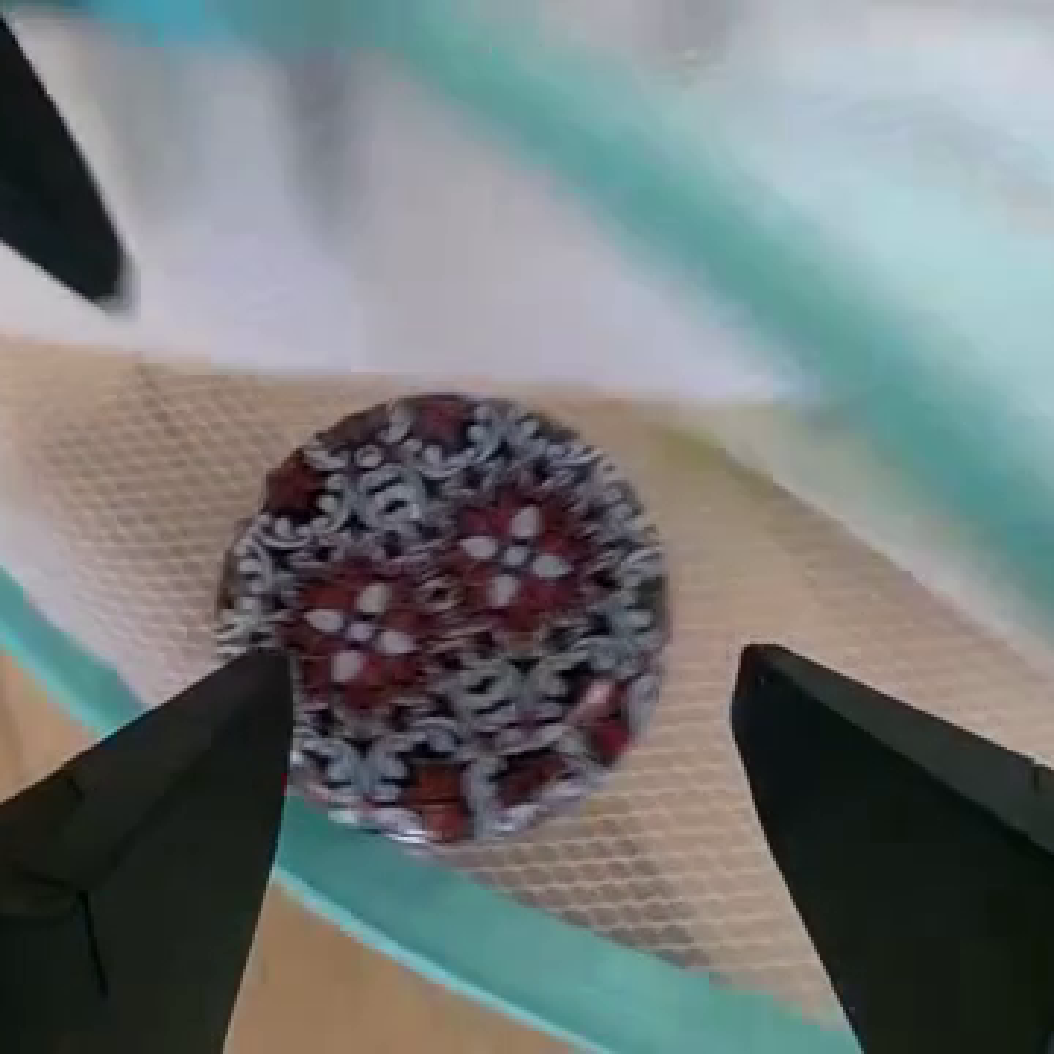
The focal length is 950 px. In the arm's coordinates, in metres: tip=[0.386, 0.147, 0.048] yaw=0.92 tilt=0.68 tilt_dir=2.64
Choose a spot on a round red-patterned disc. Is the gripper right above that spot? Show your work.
Round red-patterned disc: pixel (443, 613)
Where the gripper would land: (538, 705)
Gap right in the picture ≈ -0.012 m
Gap up in the picture ≈ 0.012 m
Picture right, in the arm's axes = (cos(yaw), sin(yaw)) = (cos(0.92), sin(0.92)) = (0.606, 0.796)
Picture up, in the arm's axes = (-sin(yaw), cos(yaw)) = (-0.796, 0.606)
Move = gap right × picture right + gap up × picture up = -0.012 × (0.606, 0.796) + 0.012 × (-0.796, 0.606) = (-0.017, -0.002) m
New position = tip + move = (0.386, 0.147) + (-0.017, -0.002) = (0.369, 0.145) m
Length of the move = √((-0.017)² + (-0.002)²) = 0.017 m
Lined up (within 0.02 m)? 0.017 < 0.02, so yes
